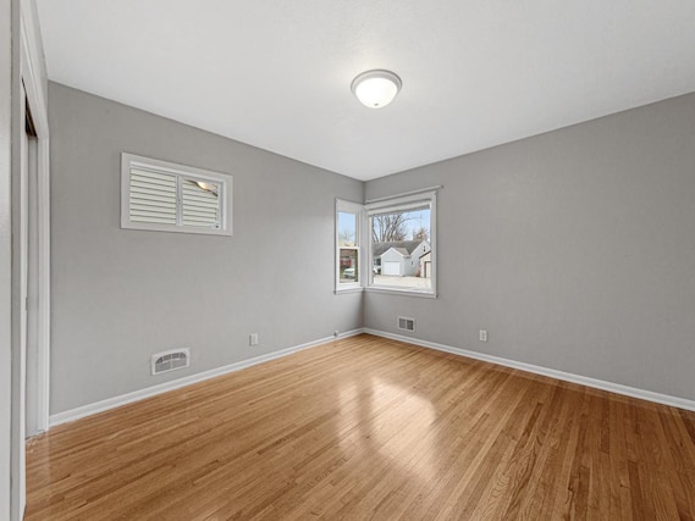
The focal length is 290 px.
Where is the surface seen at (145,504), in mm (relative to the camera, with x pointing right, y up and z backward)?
(-1048, -1270, -1537)

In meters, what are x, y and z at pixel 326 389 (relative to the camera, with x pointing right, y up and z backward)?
(-0.20, -1.24, -2.81)

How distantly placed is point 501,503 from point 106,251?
3.30m

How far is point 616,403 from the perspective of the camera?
2508 millimetres

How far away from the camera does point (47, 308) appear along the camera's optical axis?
2.16 m

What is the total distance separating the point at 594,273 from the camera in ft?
9.26

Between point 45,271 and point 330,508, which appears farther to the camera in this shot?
point 45,271

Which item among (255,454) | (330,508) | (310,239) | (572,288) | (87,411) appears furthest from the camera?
(310,239)

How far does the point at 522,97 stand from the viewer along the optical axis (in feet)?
8.10

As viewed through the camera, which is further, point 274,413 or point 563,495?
point 274,413

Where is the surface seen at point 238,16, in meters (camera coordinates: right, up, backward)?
(-0.63, 1.43, -1.71)

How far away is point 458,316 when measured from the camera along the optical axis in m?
3.81

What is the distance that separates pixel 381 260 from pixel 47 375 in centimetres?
399

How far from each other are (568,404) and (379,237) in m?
3.25

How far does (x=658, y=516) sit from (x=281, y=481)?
76.9 inches

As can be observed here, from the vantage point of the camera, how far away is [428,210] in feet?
13.9

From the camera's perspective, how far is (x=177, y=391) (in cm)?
280

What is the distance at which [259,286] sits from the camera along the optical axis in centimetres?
356

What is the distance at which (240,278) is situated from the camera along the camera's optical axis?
133 inches

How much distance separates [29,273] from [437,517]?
299 centimetres

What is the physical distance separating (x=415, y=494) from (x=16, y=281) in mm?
2034

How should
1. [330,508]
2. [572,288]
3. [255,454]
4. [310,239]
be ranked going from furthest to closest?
[310,239] > [572,288] > [255,454] > [330,508]

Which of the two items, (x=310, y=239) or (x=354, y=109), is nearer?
(x=354, y=109)
